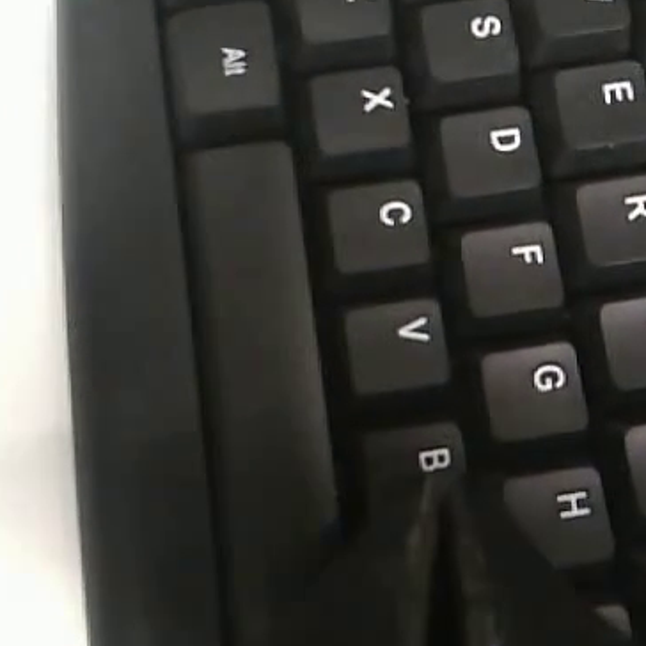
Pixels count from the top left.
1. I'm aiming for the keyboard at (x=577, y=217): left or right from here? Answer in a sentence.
The answer is right.
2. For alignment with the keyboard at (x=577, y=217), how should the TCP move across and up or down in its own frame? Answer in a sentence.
It's 21 mm right and 45 mm up.
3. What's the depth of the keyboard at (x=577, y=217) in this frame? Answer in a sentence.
The depth is 133 mm.
